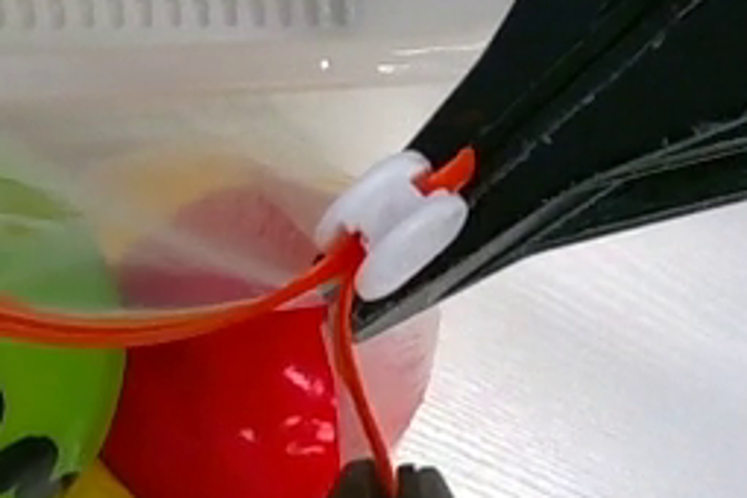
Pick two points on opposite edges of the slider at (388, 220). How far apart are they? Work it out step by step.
True size ≈ 1.3 cm
Edge pixels: (355, 181), (425, 265)
Size in pixels = √((425 − 355)² + (265 − 181)²) = 109 px
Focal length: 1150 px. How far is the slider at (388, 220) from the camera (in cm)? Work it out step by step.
Distance = focal length × true size ÷ size in pixels = 1150 × 1.3 ÷ 109 = 13.7 cm
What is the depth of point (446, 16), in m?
0.377
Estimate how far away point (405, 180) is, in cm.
12.9
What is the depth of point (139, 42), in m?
0.384
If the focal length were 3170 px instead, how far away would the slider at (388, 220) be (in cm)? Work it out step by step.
Distance = focal length × true size ÷ size in pixels = 3170 × 1.3 ÷ 109 = 37.8 cm
